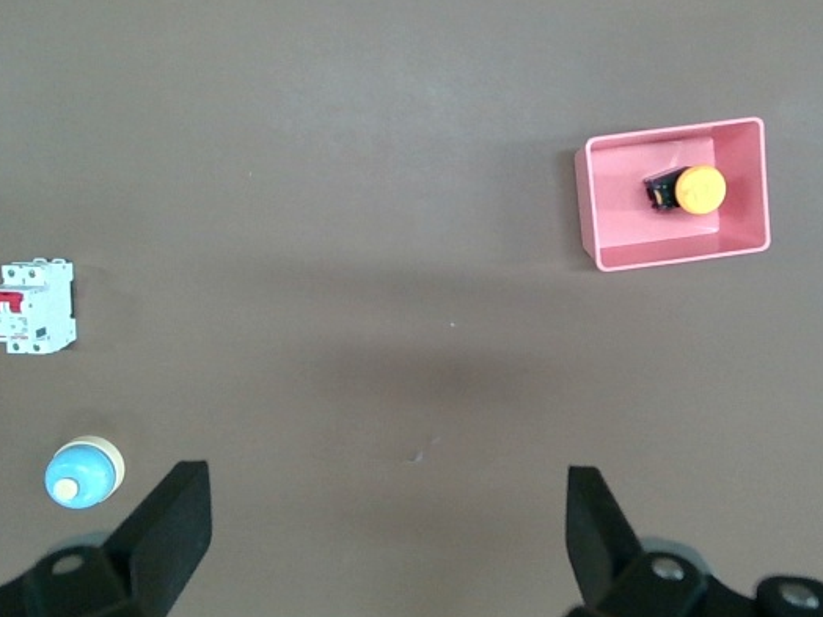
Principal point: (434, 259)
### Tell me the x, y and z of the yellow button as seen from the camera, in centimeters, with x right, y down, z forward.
(21.0, -5.7, 47.5)

